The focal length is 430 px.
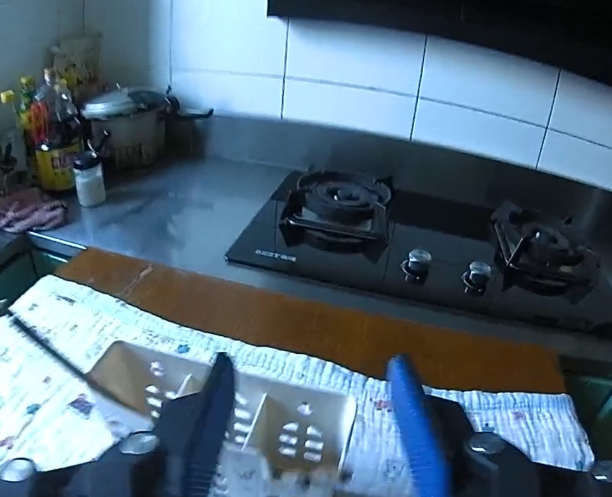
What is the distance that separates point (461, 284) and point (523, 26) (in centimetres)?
57.4

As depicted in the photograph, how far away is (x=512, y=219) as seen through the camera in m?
0.806

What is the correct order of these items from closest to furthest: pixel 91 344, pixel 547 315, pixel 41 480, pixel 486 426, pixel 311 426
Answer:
pixel 41 480 < pixel 311 426 < pixel 486 426 < pixel 91 344 < pixel 547 315

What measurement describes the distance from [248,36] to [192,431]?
1051 mm

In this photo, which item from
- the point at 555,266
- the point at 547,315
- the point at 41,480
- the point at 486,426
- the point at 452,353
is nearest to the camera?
the point at 41,480

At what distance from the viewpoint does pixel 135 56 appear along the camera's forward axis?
104.9 cm

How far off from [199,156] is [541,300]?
90.1 centimetres

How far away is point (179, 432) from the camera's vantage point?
0.273 ft

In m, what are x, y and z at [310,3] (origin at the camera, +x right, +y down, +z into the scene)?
(0.009, -0.543, 0.830)

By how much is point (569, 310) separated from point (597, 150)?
1.600 ft

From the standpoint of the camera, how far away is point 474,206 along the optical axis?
3.173 ft

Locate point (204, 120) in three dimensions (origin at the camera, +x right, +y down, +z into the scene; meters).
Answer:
(-0.266, -0.338, 1.067)

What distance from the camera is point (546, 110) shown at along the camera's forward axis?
2.803 feet

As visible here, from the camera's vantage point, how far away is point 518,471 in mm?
67

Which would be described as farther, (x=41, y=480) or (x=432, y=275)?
(x=432, y=275)

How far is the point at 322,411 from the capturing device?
294 millimetres

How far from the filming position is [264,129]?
1.043 meters

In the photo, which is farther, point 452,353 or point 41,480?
point 452,353

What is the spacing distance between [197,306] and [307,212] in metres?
0.325

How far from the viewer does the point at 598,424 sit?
56.7 centimetres

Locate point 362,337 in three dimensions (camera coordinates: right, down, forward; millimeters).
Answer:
(75, 117, 550)

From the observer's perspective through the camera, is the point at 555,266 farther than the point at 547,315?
Yes

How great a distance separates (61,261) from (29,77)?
487 millimetres
